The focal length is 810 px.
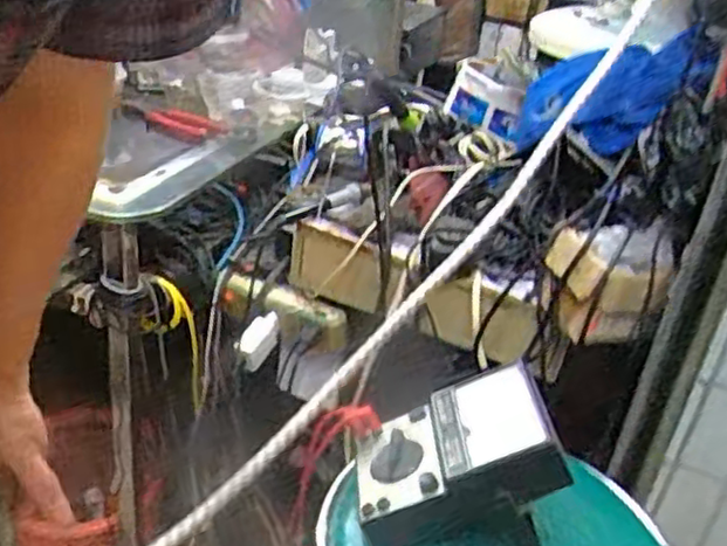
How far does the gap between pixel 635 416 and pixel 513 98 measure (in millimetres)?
436

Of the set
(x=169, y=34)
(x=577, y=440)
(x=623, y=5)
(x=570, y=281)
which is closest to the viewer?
(x=169, y=34)

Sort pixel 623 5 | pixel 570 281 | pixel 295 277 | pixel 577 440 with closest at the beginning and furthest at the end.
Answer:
1. pixel 570 281
2. pixel 577 440
3. pixel 295 277
4. pixel 623 5

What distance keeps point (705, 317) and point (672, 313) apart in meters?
0.03

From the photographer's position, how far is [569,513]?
698 mm

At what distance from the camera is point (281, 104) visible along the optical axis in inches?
44.10

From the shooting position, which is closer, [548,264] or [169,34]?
[169,34]

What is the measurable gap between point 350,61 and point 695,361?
69.4 centimetres

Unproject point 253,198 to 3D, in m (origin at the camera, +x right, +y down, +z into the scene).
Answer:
(-0.167, -0.113, 1.223)

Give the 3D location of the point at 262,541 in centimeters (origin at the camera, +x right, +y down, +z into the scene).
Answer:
(-16.4, 43.9, 131.5)

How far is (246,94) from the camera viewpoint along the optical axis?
42.31 inches

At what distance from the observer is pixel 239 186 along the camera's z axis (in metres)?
1.11

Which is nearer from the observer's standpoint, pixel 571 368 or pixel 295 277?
pixel 571 368

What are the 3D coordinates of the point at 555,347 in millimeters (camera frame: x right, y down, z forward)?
(202, 79, 852)

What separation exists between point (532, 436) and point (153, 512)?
632 mm

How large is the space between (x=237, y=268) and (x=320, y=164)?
173 millimetres

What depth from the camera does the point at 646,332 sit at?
30.60 inches

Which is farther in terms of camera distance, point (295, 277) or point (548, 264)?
point (295, 277)

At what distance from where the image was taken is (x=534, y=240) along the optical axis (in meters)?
0.86

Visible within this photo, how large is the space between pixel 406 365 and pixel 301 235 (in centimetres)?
20.2

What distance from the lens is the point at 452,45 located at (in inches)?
109.10

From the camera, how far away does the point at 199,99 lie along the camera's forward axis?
1.09 metres

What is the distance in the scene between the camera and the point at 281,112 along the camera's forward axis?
1.11 meters
